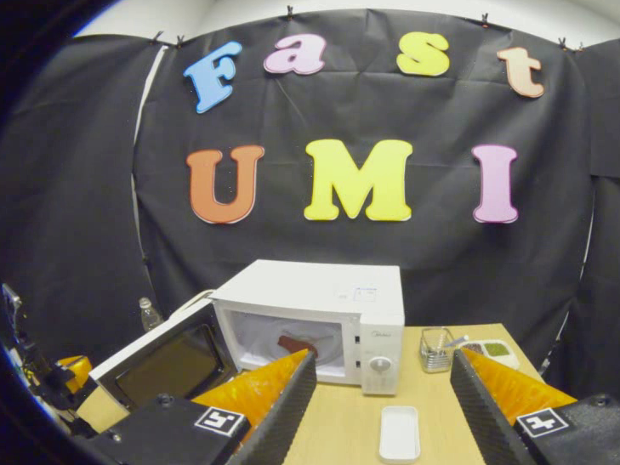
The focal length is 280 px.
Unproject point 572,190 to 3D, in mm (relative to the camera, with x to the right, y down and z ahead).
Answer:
(956, -210, 653)

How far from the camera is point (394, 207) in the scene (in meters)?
0.86

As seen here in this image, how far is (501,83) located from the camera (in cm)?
68.0

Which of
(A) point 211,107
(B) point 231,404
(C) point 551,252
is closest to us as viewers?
(B) point 231,404

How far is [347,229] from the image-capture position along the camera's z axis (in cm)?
91.7

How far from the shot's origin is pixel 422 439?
347 mm

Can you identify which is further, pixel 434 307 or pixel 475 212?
pixel 434 307

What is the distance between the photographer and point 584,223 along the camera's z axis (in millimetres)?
649

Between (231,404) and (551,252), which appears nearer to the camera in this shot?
(231,404)

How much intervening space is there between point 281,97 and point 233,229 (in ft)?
1.89

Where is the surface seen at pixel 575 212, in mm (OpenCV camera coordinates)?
(979, -112, 661)

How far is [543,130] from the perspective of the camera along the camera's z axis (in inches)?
25.60

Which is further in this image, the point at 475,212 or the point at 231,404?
the point at 475,212

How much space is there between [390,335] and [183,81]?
1.31 metres

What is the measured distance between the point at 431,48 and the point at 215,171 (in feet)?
3.15

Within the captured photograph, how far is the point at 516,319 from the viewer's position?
79.2 cm

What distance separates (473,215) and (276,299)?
0.69m

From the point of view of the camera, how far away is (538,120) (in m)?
0.65

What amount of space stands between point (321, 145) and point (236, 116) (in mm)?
365

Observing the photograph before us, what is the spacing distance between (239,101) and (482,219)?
39.94 inches

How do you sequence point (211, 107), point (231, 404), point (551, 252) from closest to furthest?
point (231, 404), point (551, 252), point (211, 107)

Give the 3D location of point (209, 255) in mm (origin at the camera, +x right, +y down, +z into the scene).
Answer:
(-406, 95, 1036)

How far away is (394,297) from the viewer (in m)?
0.54
